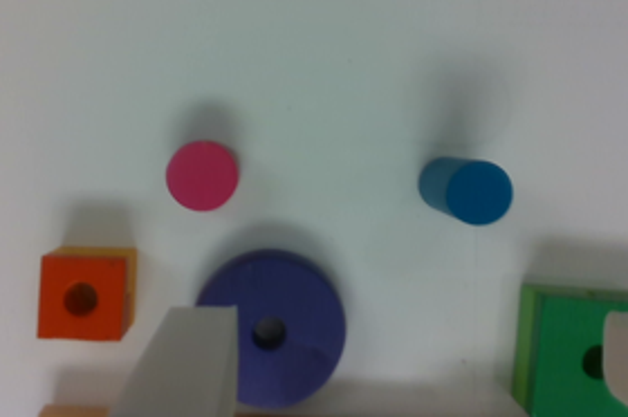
width of the block @ column 88, row 283	43mm
the block @ column 88, row 283 camera depth	335mm
